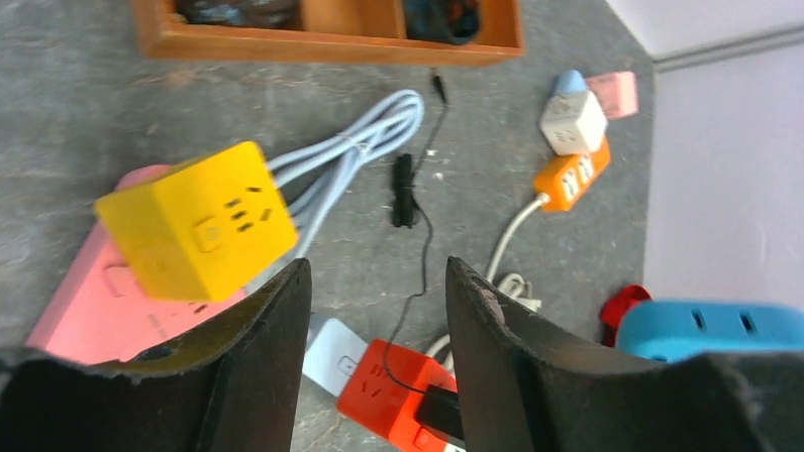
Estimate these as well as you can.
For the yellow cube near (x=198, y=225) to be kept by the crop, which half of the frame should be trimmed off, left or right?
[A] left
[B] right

B

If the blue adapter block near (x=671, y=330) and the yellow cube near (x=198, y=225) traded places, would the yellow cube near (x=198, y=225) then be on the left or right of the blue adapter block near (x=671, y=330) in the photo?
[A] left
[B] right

B

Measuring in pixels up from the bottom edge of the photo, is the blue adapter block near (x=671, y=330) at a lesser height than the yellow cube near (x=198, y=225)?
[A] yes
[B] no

A

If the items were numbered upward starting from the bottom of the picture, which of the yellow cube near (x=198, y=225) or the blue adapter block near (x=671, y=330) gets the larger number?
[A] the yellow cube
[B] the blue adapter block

A

